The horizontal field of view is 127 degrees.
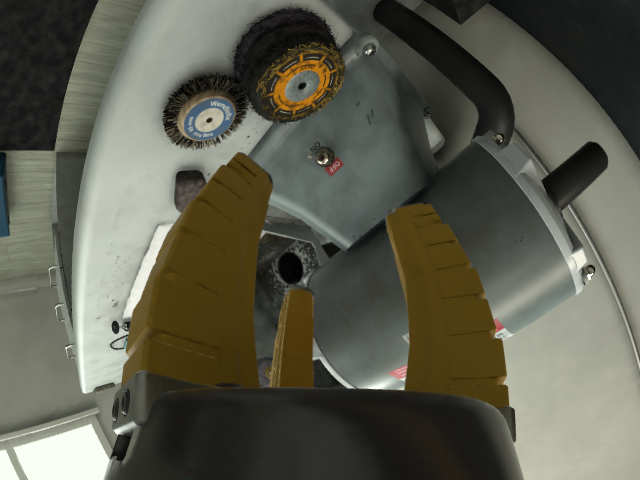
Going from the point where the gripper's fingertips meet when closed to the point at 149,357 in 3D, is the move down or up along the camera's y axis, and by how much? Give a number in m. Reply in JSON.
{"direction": "down", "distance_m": 0.018}

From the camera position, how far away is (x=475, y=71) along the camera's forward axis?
0.375 m

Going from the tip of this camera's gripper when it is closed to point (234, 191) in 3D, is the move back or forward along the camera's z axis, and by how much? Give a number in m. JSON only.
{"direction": "back", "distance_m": 0.047}

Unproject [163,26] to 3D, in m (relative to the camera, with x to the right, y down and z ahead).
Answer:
(-0.091, -0.124, 0.118)

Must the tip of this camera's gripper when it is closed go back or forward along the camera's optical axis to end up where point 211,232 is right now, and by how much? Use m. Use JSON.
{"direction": "back", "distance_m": 0.067}

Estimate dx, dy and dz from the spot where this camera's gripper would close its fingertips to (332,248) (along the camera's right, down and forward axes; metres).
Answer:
(0.028, 0.018, 0.489)

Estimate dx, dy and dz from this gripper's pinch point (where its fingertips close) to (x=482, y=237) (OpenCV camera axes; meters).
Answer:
(0.114, -0.002, 0.044)

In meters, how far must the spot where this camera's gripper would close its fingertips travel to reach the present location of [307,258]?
0.423

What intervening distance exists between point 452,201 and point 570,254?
0.326ft

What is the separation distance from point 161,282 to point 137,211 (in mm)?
248

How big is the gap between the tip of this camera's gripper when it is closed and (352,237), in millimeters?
137

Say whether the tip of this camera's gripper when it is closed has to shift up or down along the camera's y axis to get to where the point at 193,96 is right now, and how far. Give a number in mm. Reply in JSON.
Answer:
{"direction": "up", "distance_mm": 98}

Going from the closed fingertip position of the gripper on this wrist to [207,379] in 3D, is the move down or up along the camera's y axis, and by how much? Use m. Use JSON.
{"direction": "down", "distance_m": 0.024}

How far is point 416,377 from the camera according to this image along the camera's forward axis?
62mm

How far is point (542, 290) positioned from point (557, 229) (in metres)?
0.048

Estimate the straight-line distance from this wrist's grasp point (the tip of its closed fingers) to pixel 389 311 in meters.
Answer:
0.119

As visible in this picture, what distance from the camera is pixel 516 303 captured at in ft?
0.577

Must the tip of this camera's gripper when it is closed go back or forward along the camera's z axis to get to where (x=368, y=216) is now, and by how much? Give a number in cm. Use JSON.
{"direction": "forward", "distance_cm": 12.0}

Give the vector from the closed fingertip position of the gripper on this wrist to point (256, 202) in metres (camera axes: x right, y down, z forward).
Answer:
(-0.021, -0.013, -0.039)

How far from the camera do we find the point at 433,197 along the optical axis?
220mm
